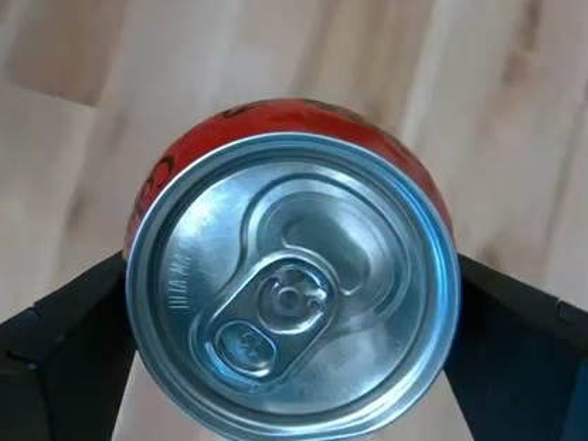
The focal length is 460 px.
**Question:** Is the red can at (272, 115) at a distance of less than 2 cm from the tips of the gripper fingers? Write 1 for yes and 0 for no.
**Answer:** 0

